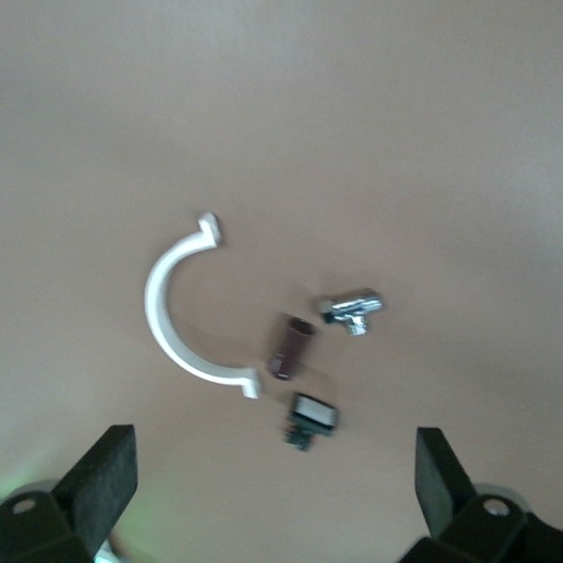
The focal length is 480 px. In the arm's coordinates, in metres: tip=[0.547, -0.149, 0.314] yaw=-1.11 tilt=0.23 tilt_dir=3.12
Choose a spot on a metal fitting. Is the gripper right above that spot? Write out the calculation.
Metal fitting: at (348, 308)
Where the gripper would land: (329, 243)
Offset right in the image ≈ 0.020 m
Offset up in the image ≈ -0.063 m
Image right, in the arm's axes = (cos(yaw), sin(yaw)) = (cos(-1.11), sin(-1.11)) = (0.445, -0.896)
Image up, in the arm's axes = (-sin(yaw), cos(yaw)) = (0.896, 0.445)
Move = offset right · image right + offset up · image up = 0.020 · (0.445, -0.896) + (-0.063) · (0.896, 0.445) = (-0.048, -0.046) m
Target = tip + move = (0.547, -0.149) + (-0.048, -0.046) = (0.499, -0.195) m
Distance to move = √((-0.048)² + (-0.046)²) = 0.066 m
Lined up (within 0.02 m)? 0.066 ≥ 0.02, so no
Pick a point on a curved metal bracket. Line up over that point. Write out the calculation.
Curved metal bracket: at (207, 238)
Where the gripper would land: (329, 243)
Offset right in the image ≈ -0.116 m
Offset up in the image ≈ 0.009 m
Image right, in the arm's axes = (cos(yaw), sin(yaw)) = (cos(-1.11), sin(-1.11)) = (0.445, -0.896)
Image up, in the arm's axes = (-sin(yaw), cos(yaw)) = (0.896, 0.445)
Move = offset right · image right + offset up · image up = -0.116 · (0.445, -0.896) + 0.009 · (0.896, 0.445) = (-0.044, 0.108) m
Target = tip + move = (0.547, -0.149) + (-0.044, 0.108) = (0.503, -0.041) m
Distance to move = √((-0.044)² + 0.108²) = 0.117 m
Lined up before moving (within 0.02 m)? 0.117 ≥ 0.02, so no
